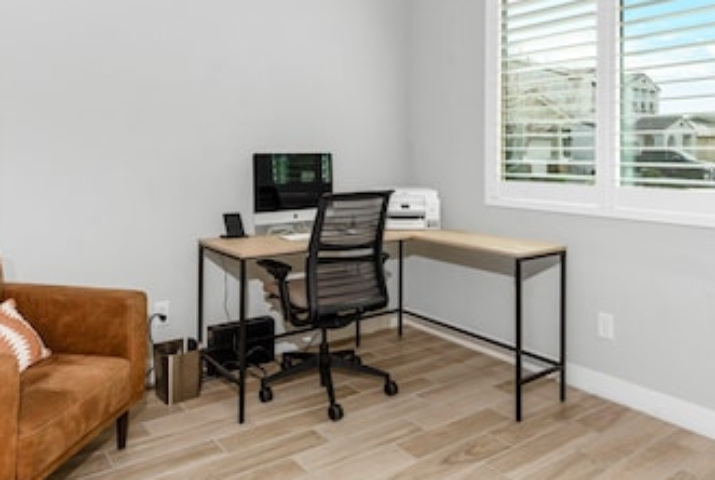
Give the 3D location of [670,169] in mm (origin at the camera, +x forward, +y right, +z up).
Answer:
(2835, 1442, 340)

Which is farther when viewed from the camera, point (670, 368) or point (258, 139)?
point (258, 139)

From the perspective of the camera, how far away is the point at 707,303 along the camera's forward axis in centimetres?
278

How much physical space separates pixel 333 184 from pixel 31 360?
2109 mm

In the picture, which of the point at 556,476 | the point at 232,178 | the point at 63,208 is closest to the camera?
the point at 556,476

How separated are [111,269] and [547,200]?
94.5 inches

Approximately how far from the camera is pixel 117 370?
236 cm

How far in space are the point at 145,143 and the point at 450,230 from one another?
1974 millimetres

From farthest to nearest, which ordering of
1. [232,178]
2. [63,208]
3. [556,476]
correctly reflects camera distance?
[232,178]
[63,208]
[556,476]

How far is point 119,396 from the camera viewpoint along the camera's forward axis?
7.80 feet

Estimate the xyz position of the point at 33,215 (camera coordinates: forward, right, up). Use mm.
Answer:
(2850, -1593, 129)

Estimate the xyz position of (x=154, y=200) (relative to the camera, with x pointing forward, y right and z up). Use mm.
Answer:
(3217, -1121, 229)

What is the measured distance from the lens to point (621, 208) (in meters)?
3.04

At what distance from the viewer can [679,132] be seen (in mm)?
2774

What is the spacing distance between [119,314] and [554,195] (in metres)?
2.31

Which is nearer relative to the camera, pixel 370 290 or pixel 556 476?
pixel 556 476

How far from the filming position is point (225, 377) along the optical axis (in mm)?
3190

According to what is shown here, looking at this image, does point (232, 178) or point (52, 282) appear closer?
point (52, 282)

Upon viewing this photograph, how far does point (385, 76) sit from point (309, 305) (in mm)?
1952

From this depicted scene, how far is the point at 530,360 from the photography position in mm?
3412

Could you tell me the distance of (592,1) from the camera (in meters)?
3.05

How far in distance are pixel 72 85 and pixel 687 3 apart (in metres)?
2.94

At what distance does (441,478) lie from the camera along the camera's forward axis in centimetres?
245
